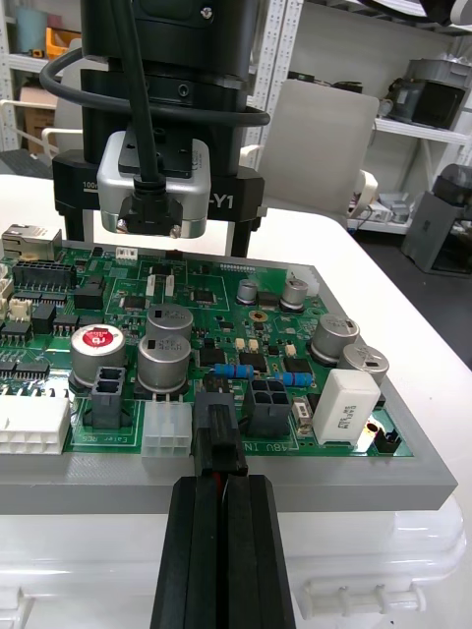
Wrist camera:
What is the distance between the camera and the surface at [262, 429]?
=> 4.8in.
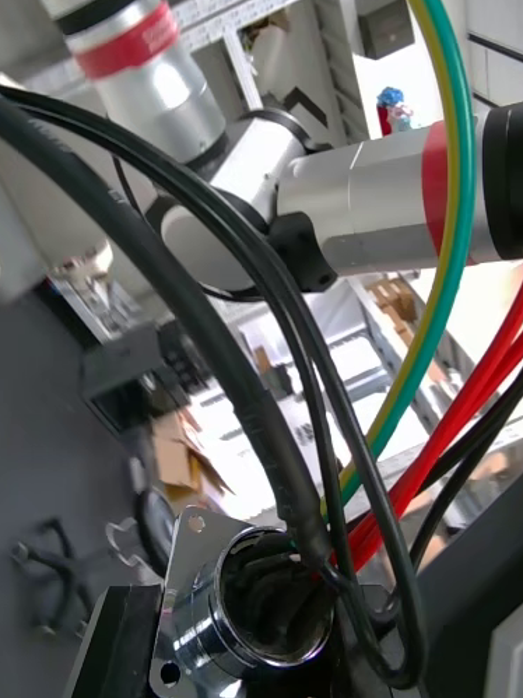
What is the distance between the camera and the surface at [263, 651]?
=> 3.3in.
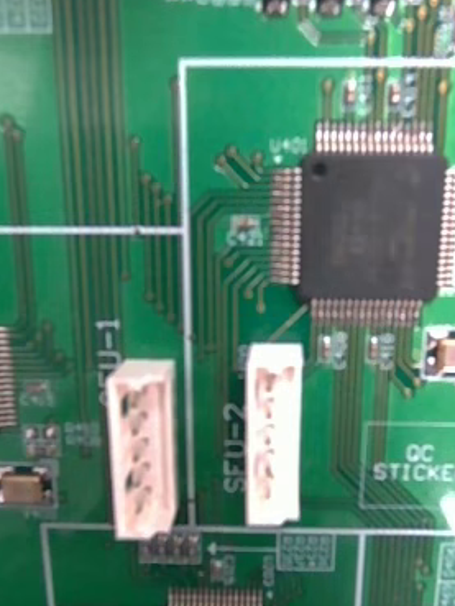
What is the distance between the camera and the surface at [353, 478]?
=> 1.9in.
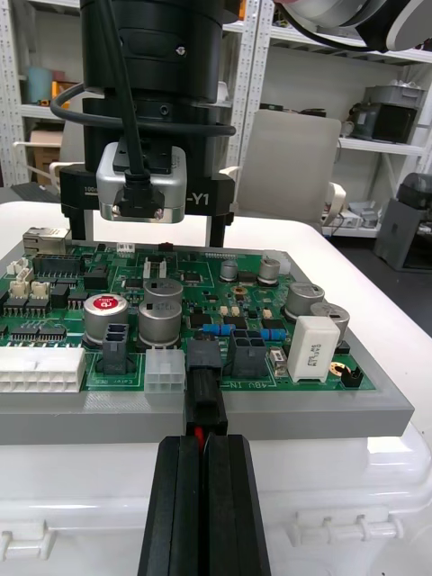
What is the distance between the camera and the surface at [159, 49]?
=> 7.4in.
